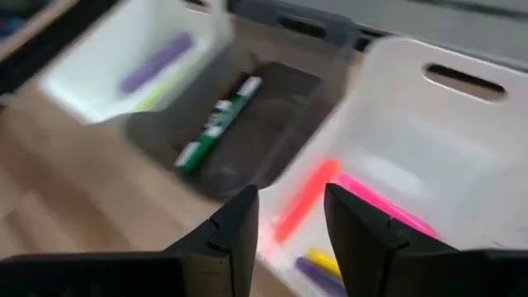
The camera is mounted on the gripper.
Q1. Which is in closer range of the fingertips, the white bin at (133,33) or the yellow marker at (325,261)? Return JSON.
A1. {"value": "yellow marker"}

Q2. What's the distance from the claw tips to the purple marker at (145,73)? (in cm) Return JSON.
A2. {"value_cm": 34.9}

